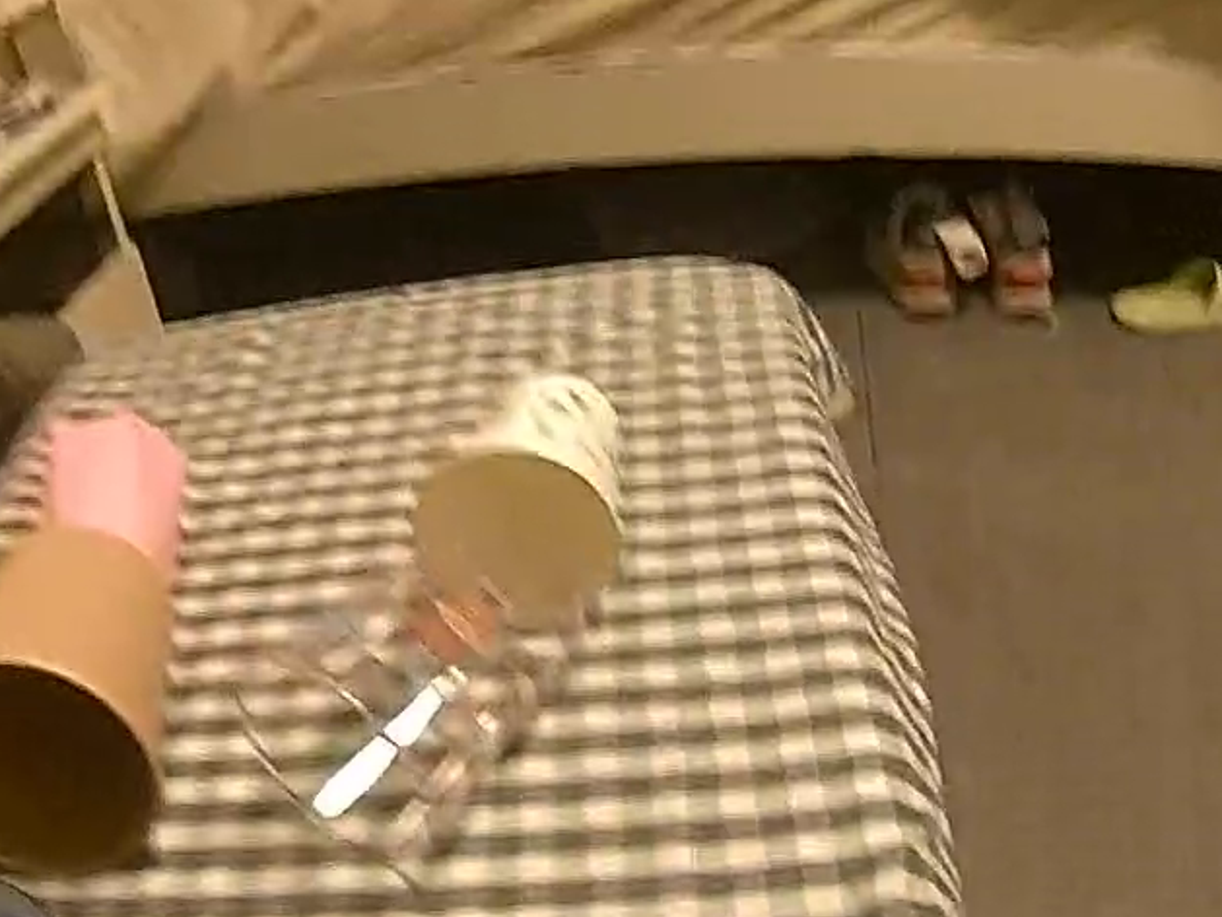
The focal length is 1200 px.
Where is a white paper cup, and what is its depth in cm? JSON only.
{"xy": [517, 513], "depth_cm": 39.2}
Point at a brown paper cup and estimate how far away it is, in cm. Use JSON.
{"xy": [32, 750], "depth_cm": 36.8}
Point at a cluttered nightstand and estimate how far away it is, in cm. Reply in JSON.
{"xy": [41, 259], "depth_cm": 131.1}
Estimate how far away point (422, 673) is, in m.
0.406
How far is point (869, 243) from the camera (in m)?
1.626
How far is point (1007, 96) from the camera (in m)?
1.321
